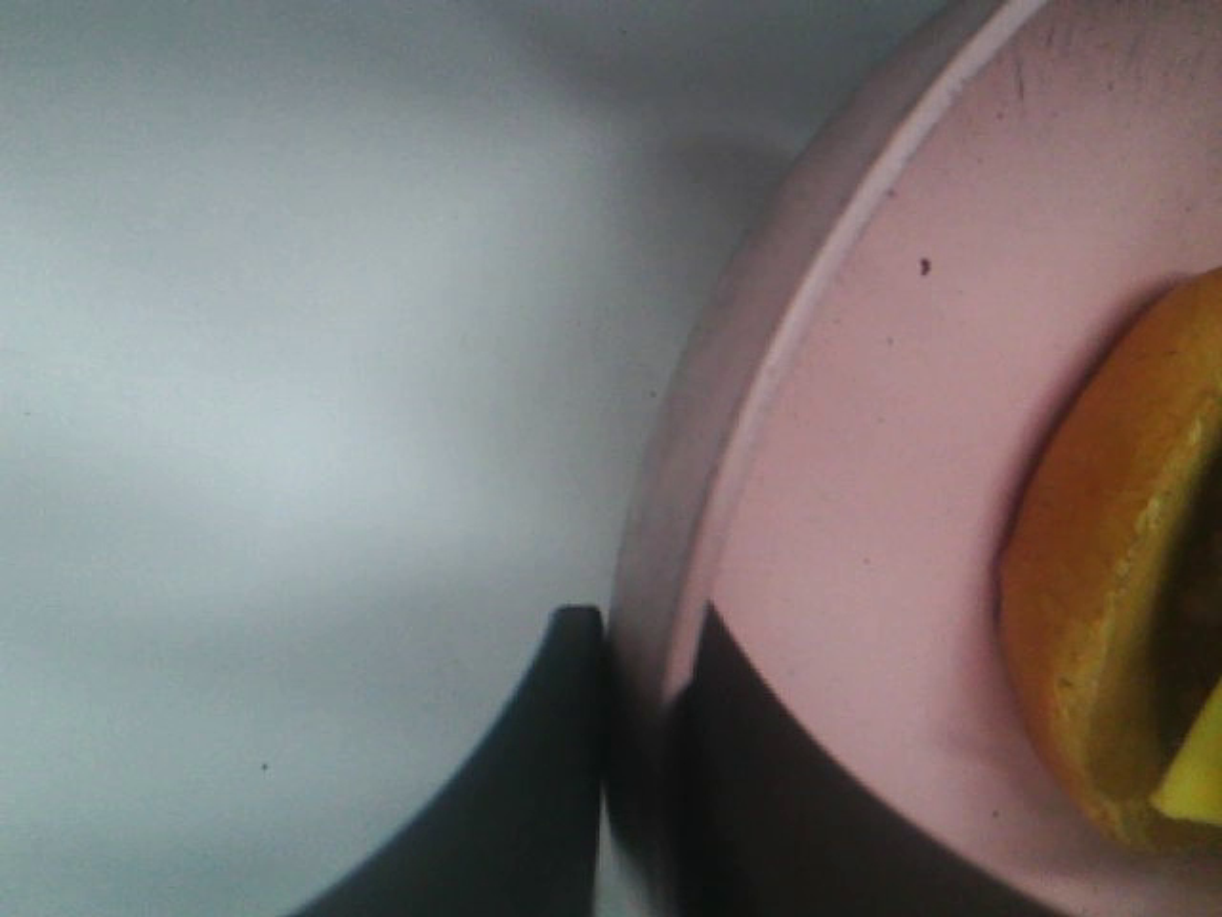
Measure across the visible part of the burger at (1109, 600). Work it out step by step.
Actual size: about 7.4 cm
Opposite edges: (1109, 350), (1109, 835)
Apparent size = 835 - 350 = 485 px
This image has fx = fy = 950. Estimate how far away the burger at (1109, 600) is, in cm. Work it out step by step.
Depth = focal length * actual size / apparent size = 950 * 7.4 / 485 = 14.5 cm
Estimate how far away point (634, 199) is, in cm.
22.4
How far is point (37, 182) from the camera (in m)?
0.16
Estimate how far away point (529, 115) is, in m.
0.21
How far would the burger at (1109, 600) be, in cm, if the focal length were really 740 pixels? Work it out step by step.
Depth = focal length * actual size / apparent size = 740 * 7.4 / 485 = 11.3 cm
